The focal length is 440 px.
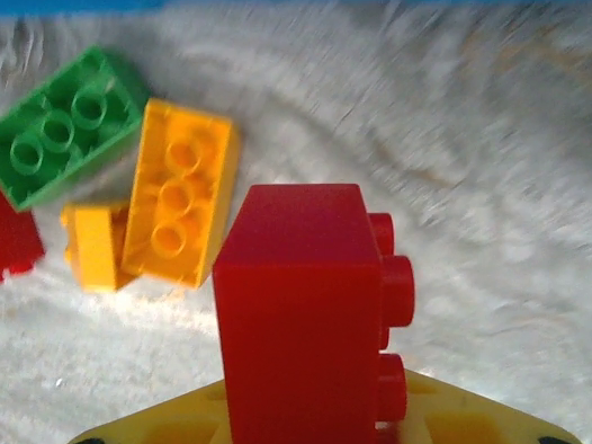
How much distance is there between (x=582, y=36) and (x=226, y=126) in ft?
0.427

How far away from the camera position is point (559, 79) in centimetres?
15.4

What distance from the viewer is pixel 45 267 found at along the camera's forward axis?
0.666 feet

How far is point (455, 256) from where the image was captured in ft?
0.565

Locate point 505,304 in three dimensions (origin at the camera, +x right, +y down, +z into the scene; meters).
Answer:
(0.085, 0.033, 0.172)

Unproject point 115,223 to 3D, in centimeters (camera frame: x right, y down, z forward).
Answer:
(-6.5, 0.1, 16.2)

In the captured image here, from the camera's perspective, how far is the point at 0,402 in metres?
0.222

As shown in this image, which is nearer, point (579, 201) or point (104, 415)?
point (579, 201)

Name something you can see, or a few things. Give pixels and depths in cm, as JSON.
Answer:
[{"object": "green brick", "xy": [62, 140], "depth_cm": 17.0}]

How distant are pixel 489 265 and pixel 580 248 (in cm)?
3.5

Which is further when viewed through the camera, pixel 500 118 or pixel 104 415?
pixel 104 415

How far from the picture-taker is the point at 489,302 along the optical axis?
17.3 centimetres

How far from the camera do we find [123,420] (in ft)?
0.232

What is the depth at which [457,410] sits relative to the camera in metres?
0.070

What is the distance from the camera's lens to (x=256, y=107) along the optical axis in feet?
0.571

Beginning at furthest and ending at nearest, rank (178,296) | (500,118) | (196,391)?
1. (178,296)
2. (500,118)
3. (196,391)

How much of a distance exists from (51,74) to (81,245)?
0.251 ft
